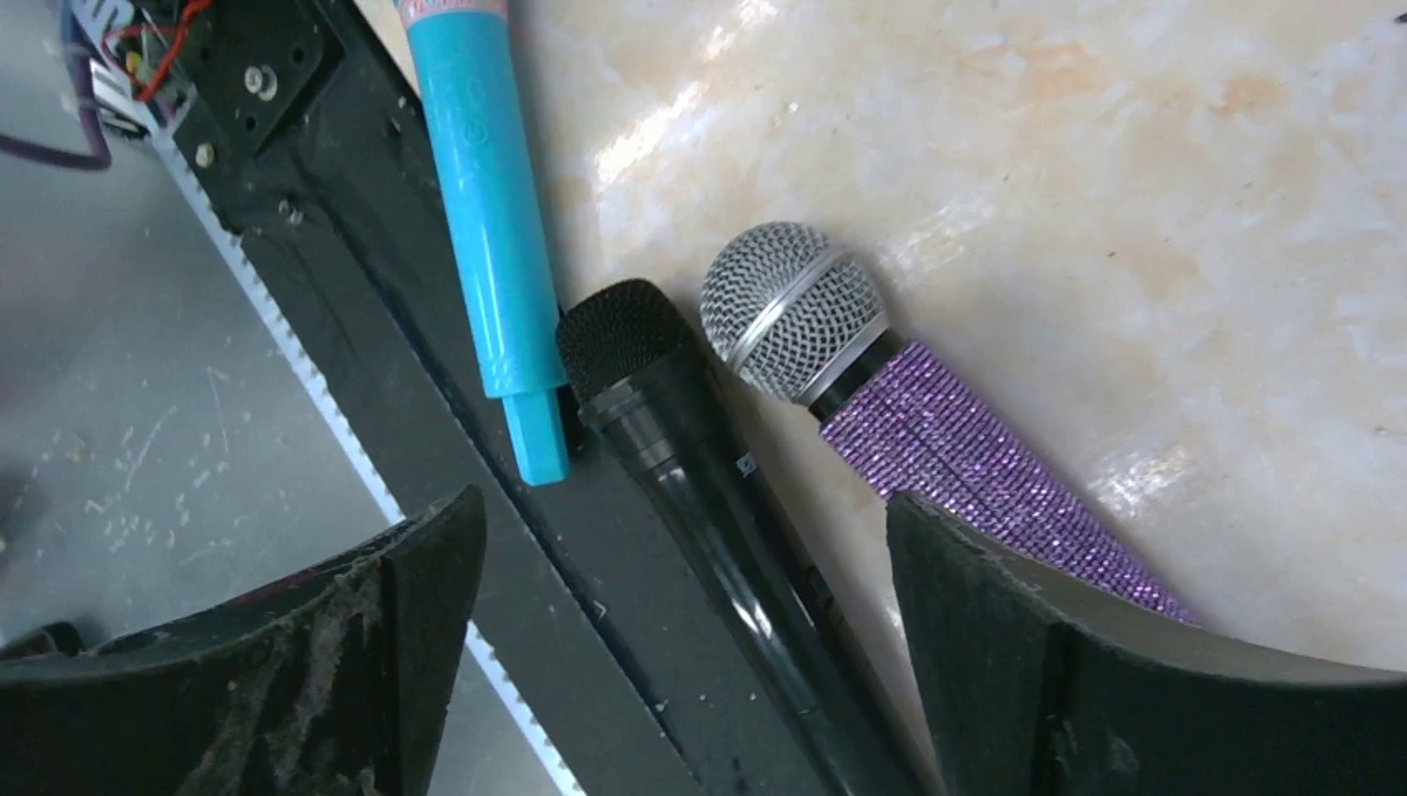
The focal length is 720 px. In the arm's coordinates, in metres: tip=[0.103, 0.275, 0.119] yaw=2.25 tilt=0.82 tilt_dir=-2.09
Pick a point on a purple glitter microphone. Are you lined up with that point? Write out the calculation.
Purple glitter microphone: at (798, 332)
Spot straight below the gripper: (806, 428)
Error right in the picture ≈ 0.009 m
Error up in the picture ≈ 0.034 m
Picture right, in the arm's axes = (cos(yaw), sin(yaw)) = (cos(2.25), sin(2.25)) = (-0.628, 0.778)
Picture up, in the arm's axes = (-sin(yaw), cos(yaw)) = (-0.778, -0.628)
Move = error right * picture right + error up * picture up = 0.009 * (-0.628, 0.778) + 0.034 * (-0.778, -0.628) = (-0.032, -0.014) m
New position = tip + move = (0.103, 0.275) + (-0.032, -0.014) = (0.071, 0.261) m
Distance to move = sqrt((-0.032)^2 + (-0.014)^2) = 0.035 m
Lined up (within 0.02 m)? 0.035 >= 0.02, so no
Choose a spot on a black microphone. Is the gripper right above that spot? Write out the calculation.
Black microphone: at (632, 352)
Spot straight below the gripper: (806, 428)
Error right in the picture ≈ -0.045 m
Error up in the picture ≈ 0.027 m
Picture right, in the arm's axes = (cos(yaw), sin(yaw)) = (cos(2.25), sin(2.25)) = (-0.628, 0.778)
Picture up, in the arm's axes = (-sin(yaw), cos(yaw)) = (-0.778, -0.628)
Move = error right * picture right + error up * picture up = -0.045 * (-0.628, 0.778) + 0.027 * (-0.778, -0.628) = (0.007, -0.052) m
New position = tip + move = (0.103, 0.275) + (0.007, -0.052) = (0.110, 0.223) m
Distance to move = sqrt(0.007^2 + (-0.052)^2) = 0.052 m
Lined up (within 0.02 m)? 0.052 >= 0.02, so no
